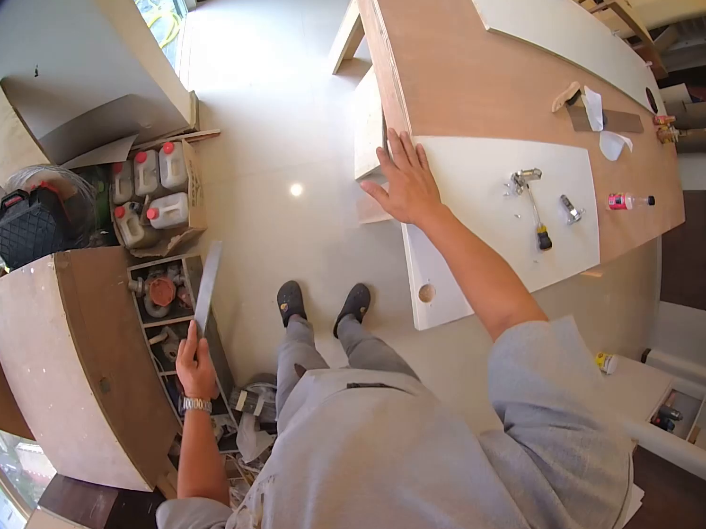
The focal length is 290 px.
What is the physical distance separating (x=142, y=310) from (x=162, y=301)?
0.124 meters

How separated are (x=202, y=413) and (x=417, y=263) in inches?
18.76

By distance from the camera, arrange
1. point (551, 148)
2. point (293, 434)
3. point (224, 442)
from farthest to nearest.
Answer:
point (224, 442), point (551, 148), point (293, 434)

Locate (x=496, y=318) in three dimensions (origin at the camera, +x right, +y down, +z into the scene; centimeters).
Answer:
(18.0, 6.7, 32.9)

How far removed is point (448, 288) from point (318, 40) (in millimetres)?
1423

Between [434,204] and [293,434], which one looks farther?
[434,204]

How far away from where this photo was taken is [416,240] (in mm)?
508

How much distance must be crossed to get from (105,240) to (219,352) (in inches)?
26.36

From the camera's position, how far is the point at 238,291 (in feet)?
4.017

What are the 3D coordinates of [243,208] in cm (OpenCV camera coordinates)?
(-48.0, -24.6, 119.8)

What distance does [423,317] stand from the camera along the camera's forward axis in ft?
1.733

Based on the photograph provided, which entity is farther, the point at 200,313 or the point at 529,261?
the point at 529,261

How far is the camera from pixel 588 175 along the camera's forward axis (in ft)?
2.037

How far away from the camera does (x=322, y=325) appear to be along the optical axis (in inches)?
51.06

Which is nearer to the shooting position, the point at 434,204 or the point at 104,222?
the point at 434,204

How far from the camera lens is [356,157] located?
1.223 meters

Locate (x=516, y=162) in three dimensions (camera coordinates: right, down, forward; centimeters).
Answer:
(36.2, -23.1, 54.8)

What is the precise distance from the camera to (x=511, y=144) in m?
0.544

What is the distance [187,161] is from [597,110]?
151.7 cm

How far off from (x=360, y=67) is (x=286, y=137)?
20.56 inches

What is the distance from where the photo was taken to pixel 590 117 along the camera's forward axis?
0.644m

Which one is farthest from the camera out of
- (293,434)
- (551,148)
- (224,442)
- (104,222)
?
(224,442)

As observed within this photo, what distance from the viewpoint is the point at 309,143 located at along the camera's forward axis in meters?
1.223
